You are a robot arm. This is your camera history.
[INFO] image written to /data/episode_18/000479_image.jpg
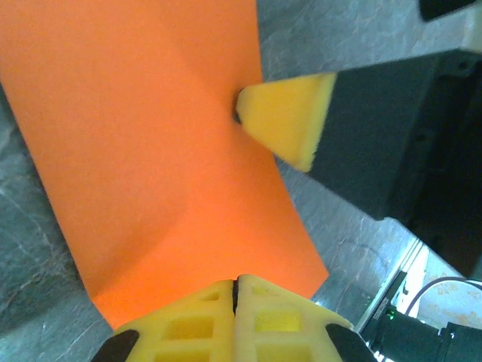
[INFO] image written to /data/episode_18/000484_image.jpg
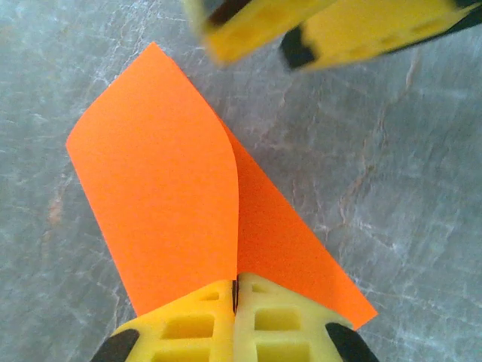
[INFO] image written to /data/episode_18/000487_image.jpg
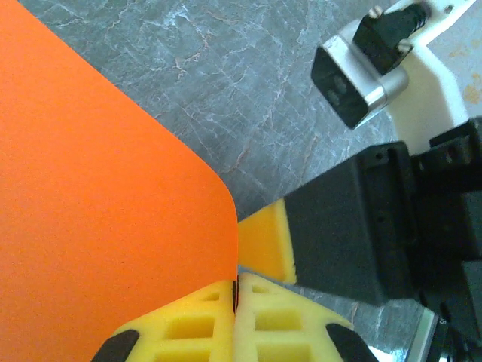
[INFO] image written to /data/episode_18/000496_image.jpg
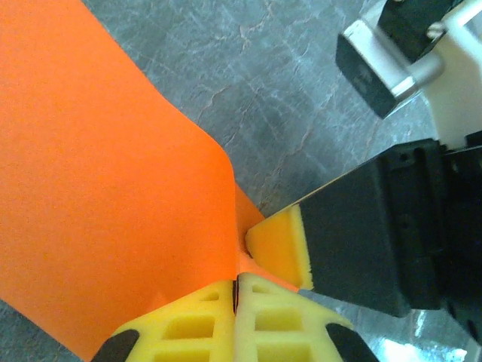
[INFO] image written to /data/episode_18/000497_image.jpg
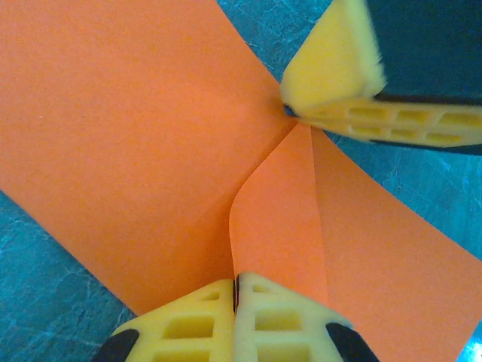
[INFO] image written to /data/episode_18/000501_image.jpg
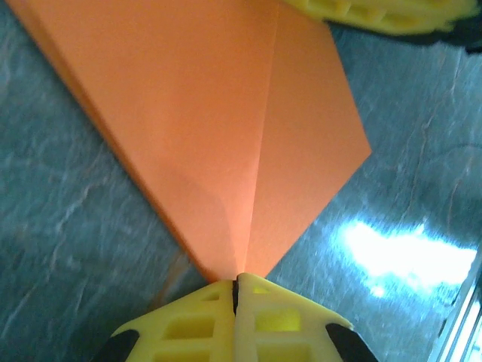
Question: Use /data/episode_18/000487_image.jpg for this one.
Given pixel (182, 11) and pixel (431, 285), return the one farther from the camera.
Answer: Pixel (182, 11)

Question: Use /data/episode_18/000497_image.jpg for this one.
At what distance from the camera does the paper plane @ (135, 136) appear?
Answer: 0.093 meters

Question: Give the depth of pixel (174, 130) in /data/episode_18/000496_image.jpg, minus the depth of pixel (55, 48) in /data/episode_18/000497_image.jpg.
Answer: 0.047 meters

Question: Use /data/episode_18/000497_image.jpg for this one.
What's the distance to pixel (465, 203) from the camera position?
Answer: 0.151 meters

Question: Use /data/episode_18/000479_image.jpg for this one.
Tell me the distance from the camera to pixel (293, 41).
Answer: 0.142 meters

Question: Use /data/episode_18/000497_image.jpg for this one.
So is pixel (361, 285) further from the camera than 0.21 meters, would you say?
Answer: No

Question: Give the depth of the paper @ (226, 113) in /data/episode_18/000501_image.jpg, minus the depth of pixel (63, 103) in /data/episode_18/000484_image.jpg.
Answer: -0.130 meters

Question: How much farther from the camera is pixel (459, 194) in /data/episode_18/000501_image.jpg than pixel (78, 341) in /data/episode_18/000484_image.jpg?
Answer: 0.051 meters

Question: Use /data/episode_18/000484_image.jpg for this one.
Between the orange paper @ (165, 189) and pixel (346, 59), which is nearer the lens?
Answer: Pixel (346, 59)

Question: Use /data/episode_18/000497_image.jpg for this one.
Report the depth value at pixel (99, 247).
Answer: 0.084 meters

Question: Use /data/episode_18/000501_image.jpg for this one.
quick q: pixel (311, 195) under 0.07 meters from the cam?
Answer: No

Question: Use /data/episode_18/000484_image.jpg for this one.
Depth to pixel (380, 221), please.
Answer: 0.135 meters

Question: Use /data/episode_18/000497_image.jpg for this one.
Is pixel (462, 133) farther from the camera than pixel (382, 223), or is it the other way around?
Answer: Pixel (382, 223)

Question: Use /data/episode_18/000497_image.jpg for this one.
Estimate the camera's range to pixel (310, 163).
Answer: 0.116 meters

